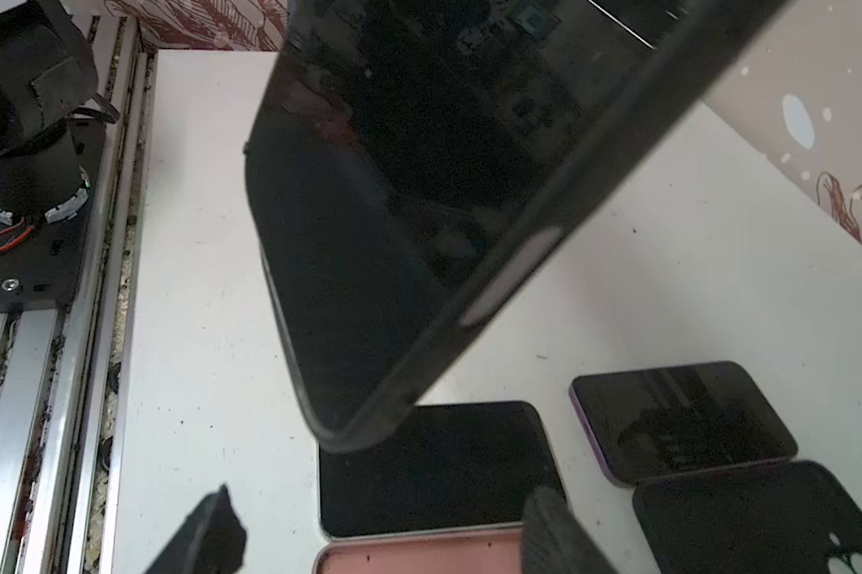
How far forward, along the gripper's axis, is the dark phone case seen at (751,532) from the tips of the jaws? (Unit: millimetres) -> 140 millimetres.
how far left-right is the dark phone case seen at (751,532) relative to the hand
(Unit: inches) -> Right: 9.0 inches.
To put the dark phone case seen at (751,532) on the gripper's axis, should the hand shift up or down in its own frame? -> Down.
